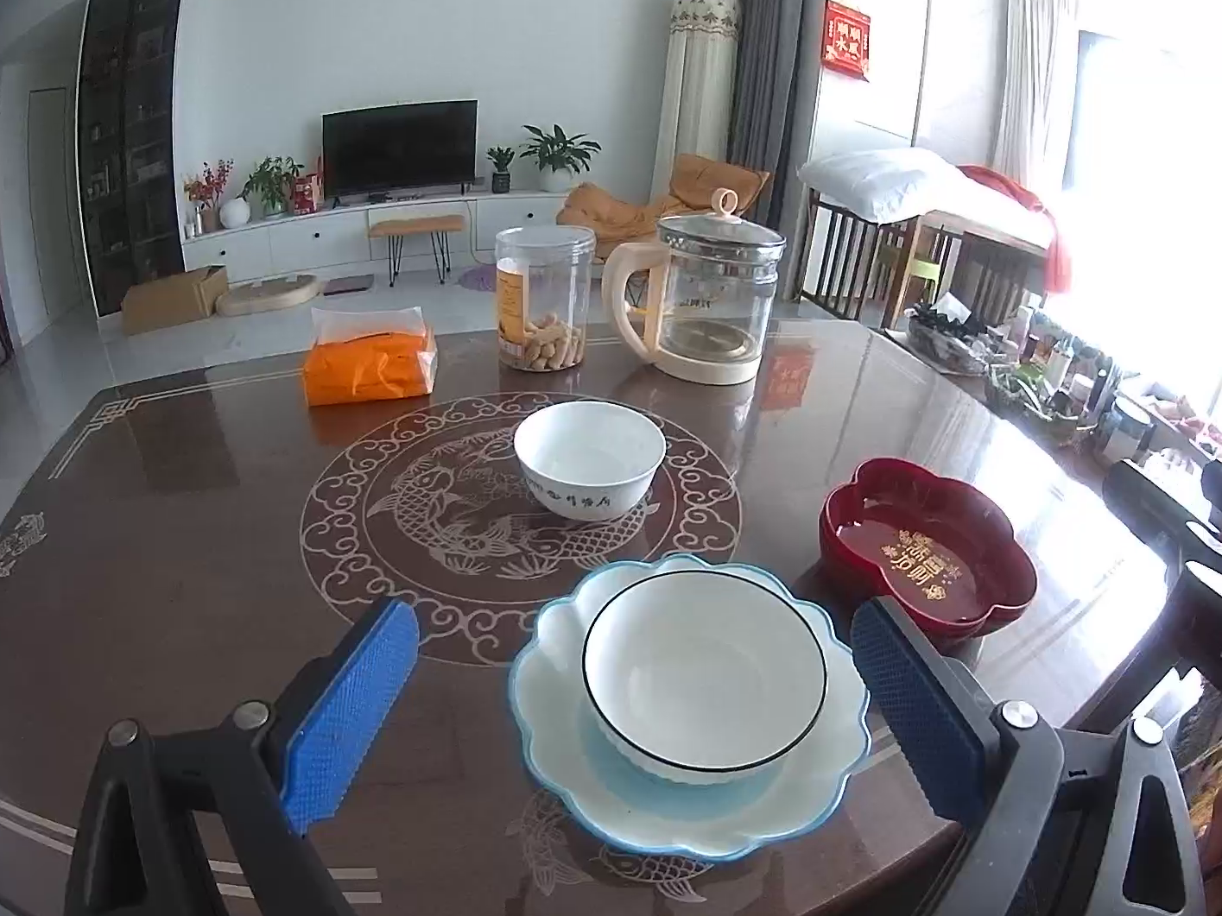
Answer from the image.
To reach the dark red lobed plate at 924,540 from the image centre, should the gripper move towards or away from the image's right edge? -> towards
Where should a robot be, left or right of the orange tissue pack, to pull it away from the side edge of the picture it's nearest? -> right
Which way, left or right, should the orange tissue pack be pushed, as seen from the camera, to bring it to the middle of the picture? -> right
